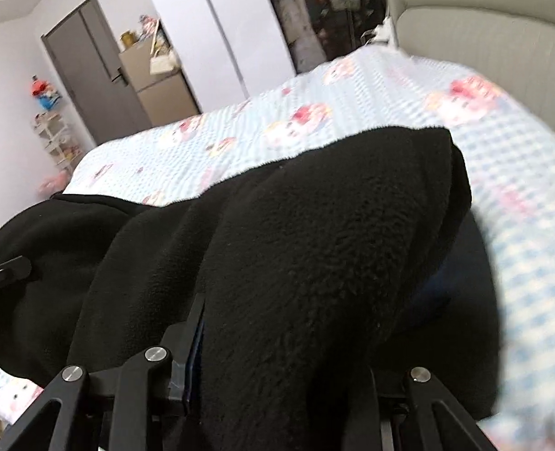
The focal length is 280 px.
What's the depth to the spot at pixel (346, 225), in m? 0.076
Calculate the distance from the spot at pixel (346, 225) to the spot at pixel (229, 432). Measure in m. 0.066
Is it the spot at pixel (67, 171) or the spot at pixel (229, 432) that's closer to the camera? spot at pixel (229, 432)
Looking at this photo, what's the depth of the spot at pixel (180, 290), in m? 0.113
